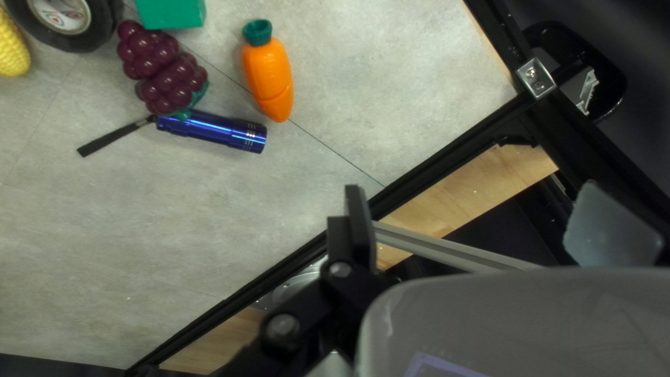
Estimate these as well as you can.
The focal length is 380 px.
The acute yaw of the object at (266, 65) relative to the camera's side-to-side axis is 82 deg.
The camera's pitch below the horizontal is 43 deg.
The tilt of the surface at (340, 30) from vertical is 90 deg.
